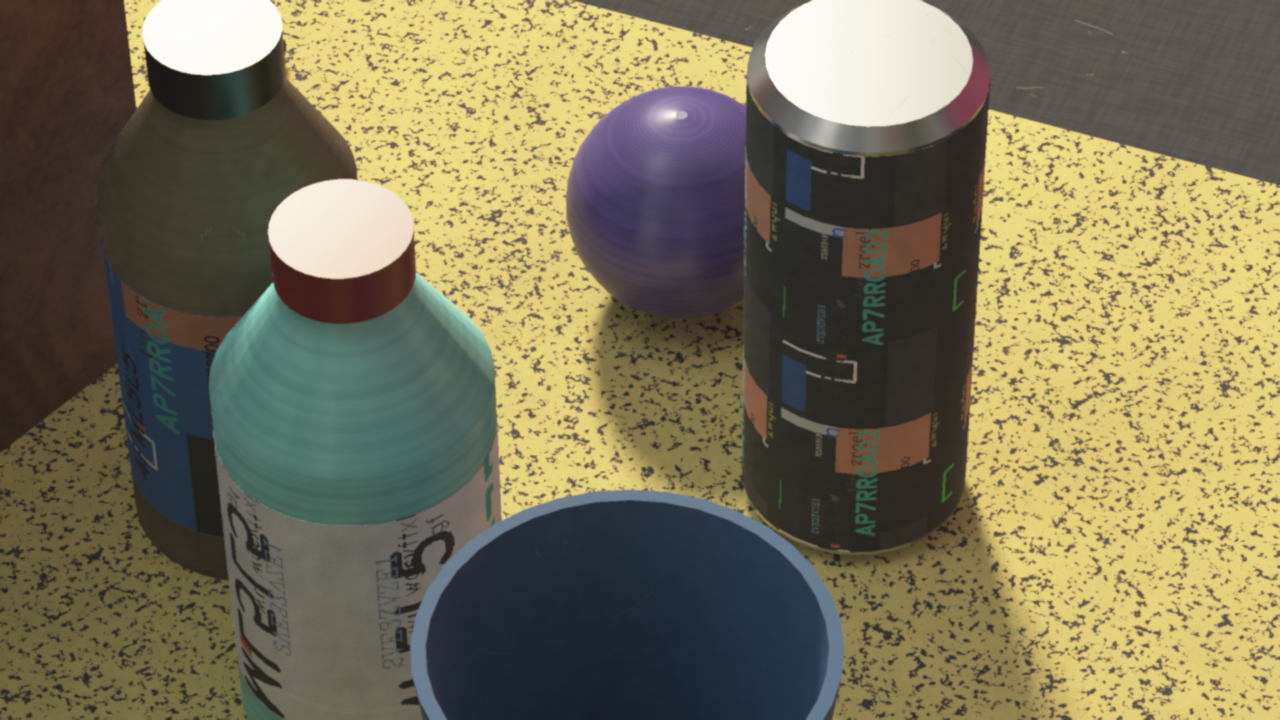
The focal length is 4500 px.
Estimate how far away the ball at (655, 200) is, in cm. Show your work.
True size ≈ 5.5 cm
Opposite edges: (654, 315), (656, 89)
Size in pixels = √((656 - 654)² + (315 - 89)²) = 226 px
Distance = focal length × true size / size in pixels = 4500 × 5.5 / 226 = 109.5 cm
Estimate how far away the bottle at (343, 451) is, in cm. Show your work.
True size ≈ 6.0 cm
Opposite edges: (216, 458), (498, 443)
Size in pixels = √((498 - 216)² + (458 - 443)²) = 282 px
Distance = focal length × true size / size in pixels = 4500 × 6.0 / 282 = 95.7 cm
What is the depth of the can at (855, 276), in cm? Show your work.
True size ≈ 5.2 cm
Opposite edges: (744, 275), (977, 278)
Size in pixels = √((977 - 744)² + (278 - 275)²) = 233 px
Distance = focal length × true size / size in pixels = 4500 × 5.2 / 233 = 100.4 cm
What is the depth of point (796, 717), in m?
0.917
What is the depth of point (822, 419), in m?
1.020
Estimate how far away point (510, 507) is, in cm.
106.7
